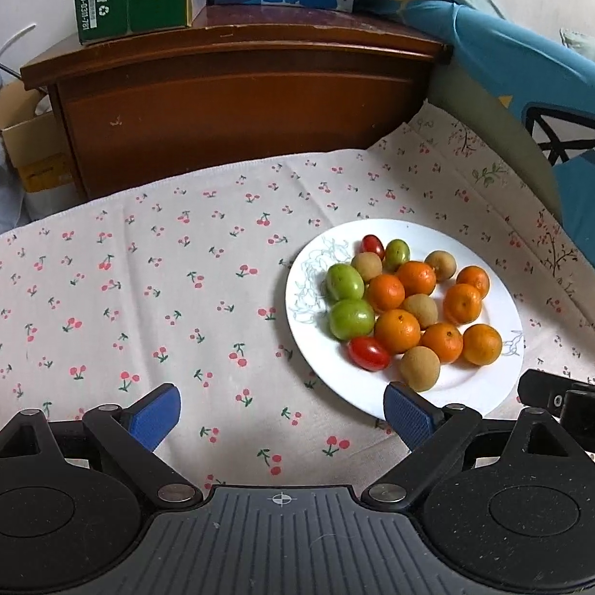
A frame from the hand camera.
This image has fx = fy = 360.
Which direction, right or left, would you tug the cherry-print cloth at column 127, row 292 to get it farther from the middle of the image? left
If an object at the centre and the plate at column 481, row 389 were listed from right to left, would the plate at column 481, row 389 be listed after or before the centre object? before
